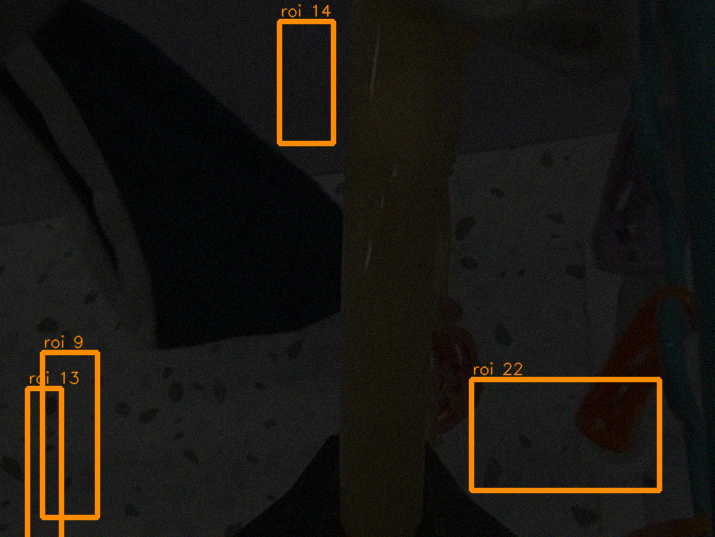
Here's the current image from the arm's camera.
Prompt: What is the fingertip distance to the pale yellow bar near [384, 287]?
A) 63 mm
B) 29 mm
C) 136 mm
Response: A

